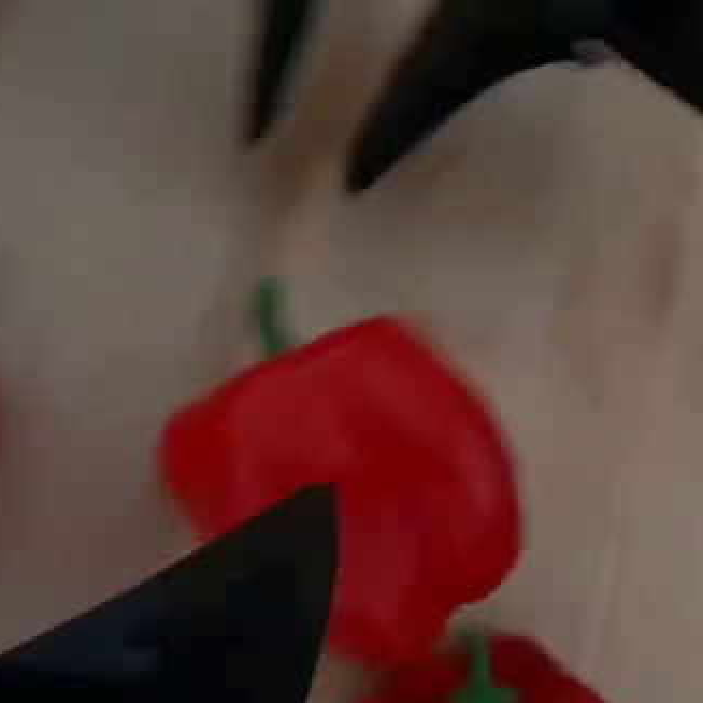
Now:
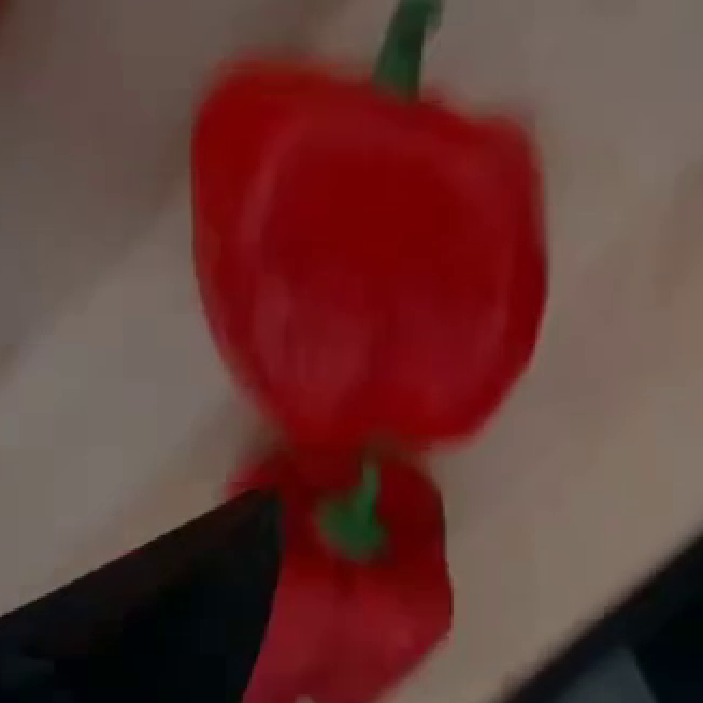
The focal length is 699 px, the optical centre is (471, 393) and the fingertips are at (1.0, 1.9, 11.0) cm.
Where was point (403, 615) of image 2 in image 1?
out of view
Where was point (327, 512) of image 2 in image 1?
[459, 702]
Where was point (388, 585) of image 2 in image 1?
out of view
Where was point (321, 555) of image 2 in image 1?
out of view
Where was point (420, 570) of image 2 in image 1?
[562, 697]
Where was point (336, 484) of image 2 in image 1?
[451, 681]
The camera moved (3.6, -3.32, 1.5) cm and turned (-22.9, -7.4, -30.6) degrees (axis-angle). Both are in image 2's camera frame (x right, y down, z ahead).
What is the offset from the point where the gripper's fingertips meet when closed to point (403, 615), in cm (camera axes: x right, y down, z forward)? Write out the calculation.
In image 1: out of view, so can't triangulate
Depth by eye: about 19.2 cm
Right of the camera = (x - centre x) * depth / focal length = (403 - 471) * 19.2 / 699 = -1.9 cm
Down from the camera = (y - centre y) * depth / focal length = (615 - 393) * 19.2 / 699 = 6.1 cm
Offset = (right, down, depth) - fingertips = (-1.9, 6.1, 19.2) - (1.0, 1.9, 11.0) = (-2.9, 4.2, 8.2) cm
Between the fingers? no
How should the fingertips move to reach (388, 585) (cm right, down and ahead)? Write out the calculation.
In image 1: out of view, so can't triangulate
Depth by eye: about 19.0 cm
Right of the camera = (x - centre x) * depth / focal length = (388 - 471) * 19.0 / 699 = -2.3 cm
Down from the camera = (y - centre y) * depth / focal length = (585 - 393) * 19.0 / 699 = 5.2 cm
Offset = (right, down, depth) - fingertips = (-2.3, 5.2, 19.0) - (1.0, 1.9, 11.0) = (-3.3, 3.3, 8.0) cm
Between the fingers? no
